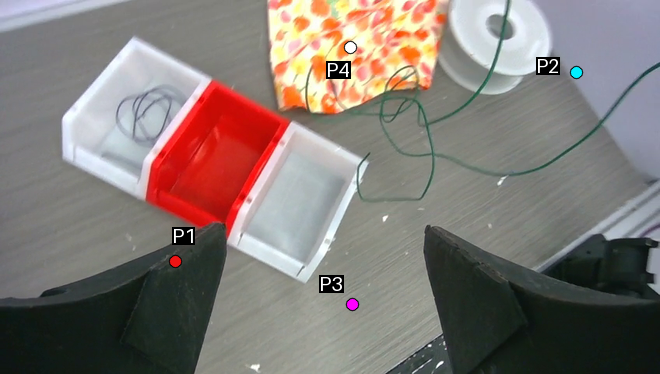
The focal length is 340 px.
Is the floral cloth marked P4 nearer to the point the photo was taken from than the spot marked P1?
No.

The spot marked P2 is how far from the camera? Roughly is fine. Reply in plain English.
In camera coordinates, the spot marked P2 has a depth of 0.69 m.

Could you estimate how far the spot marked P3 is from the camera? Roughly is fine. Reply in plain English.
The spot marked P3 lies at roughly 0.49 m from the camera.

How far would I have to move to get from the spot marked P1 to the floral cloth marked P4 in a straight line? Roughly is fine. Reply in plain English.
The actual distance between the spot marked P1 and the floral cloth marked P4 is close to 0.55 m.

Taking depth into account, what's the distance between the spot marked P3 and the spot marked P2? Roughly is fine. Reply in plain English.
The distance separating the spot marked P3 and the spot marked P2 is roughly 0.66 m.

